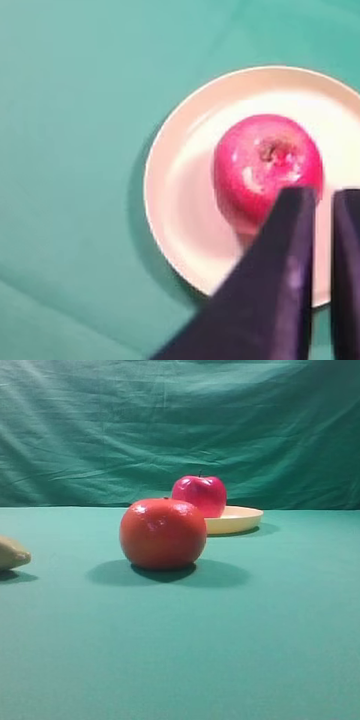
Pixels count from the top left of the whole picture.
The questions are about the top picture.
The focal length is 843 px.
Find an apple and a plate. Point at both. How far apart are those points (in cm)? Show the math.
Apple: at (266, 159), depth ≈ 49.3 cm
Plate: at (355, 127), depth ≈ 57.0 cm
Offset across the image ≈ 5.8 cm
Depth offset = 57.0 − 49.3 = 7.7 cm
Straight-line distance = √(offset across the image² + depth offset²) = √(5.8² + 7.7²) = 9.6 cm
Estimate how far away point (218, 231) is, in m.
0.52
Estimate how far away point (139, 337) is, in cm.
48.6
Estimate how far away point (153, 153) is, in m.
0.53
